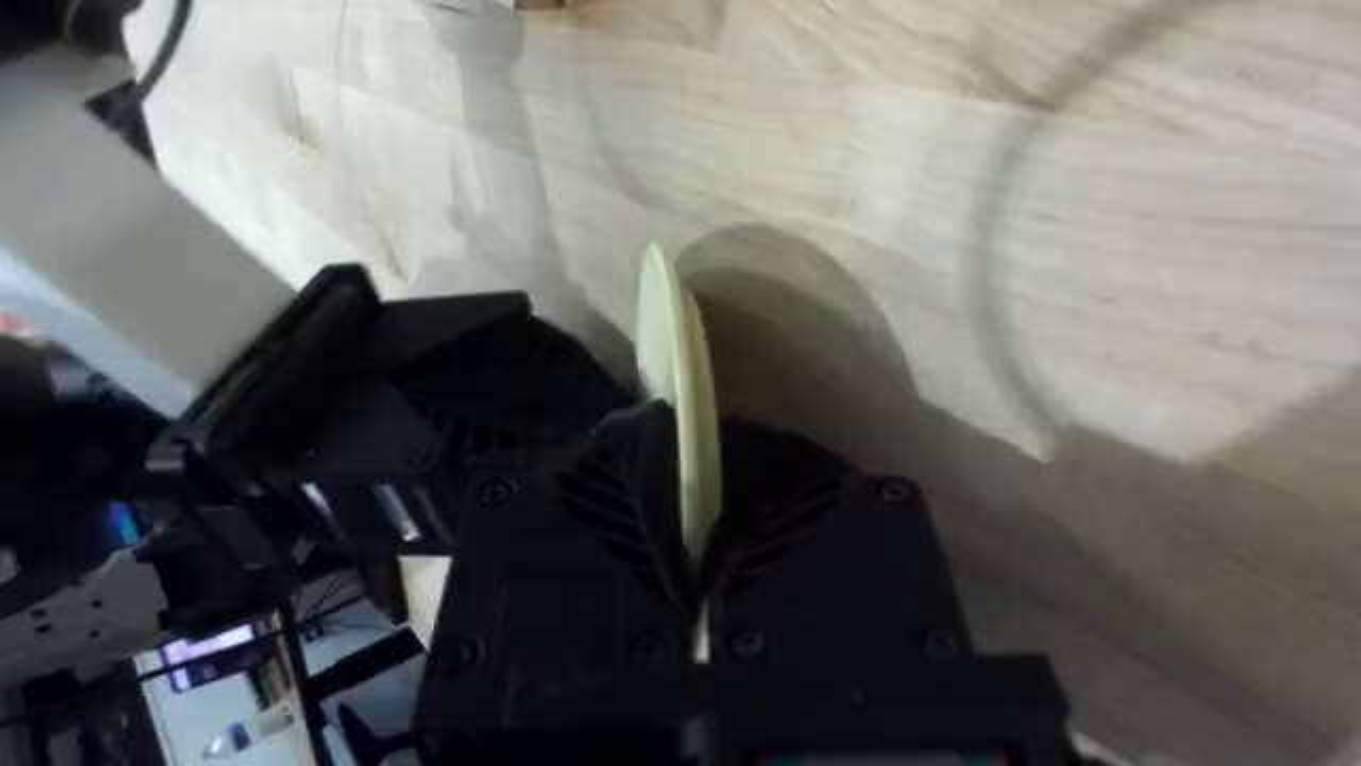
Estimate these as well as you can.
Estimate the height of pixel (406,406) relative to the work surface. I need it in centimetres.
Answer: 7.2
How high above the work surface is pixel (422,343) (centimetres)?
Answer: 5.6
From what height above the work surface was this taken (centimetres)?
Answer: 14.5
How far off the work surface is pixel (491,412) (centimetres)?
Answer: 5.3
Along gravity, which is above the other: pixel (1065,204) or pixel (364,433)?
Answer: pixel (364,433)
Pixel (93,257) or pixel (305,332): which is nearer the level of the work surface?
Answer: pixel (305,332)
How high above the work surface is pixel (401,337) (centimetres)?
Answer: 5.9
